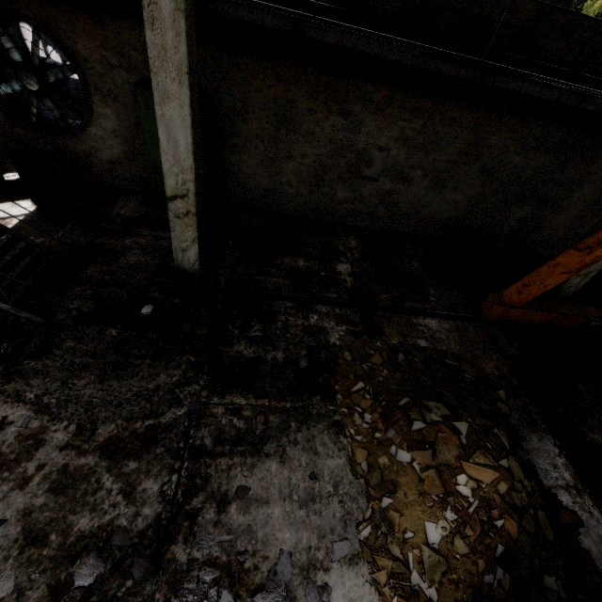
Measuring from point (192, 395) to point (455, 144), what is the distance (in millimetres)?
7886

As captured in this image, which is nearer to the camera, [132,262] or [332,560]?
[332,560]

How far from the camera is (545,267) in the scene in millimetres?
5480

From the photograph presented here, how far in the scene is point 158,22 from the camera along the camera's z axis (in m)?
3.39

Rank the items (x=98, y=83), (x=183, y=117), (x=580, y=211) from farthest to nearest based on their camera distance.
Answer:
(x=580, y=211) > (x=98, y=83) > (x=183, y=117)

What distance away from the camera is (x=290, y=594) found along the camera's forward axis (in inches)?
117

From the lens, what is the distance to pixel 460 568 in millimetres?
3223

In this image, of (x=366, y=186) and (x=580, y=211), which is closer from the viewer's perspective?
(x=366, y=186)

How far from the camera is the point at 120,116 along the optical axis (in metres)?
6.60

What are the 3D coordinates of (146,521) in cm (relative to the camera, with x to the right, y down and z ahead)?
(-162, 231, 316)

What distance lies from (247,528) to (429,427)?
252 cm

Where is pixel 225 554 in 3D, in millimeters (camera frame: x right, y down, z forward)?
(-777, 2602, 3090)

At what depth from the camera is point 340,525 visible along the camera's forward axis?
11.3 feet

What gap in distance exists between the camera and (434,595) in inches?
124

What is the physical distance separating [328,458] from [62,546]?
2.88 m

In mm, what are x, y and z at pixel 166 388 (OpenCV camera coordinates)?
(-1885, 1228, 4203)

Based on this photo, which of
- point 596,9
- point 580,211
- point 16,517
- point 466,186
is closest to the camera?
point 16,517

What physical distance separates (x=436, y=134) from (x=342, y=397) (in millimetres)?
6434

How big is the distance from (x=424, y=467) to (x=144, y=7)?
618 cm

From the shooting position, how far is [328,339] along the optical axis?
5414 millimetres

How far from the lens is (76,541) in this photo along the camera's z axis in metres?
2.95

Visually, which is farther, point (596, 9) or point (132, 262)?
point (596, 9)

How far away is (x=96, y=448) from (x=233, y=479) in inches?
65.1
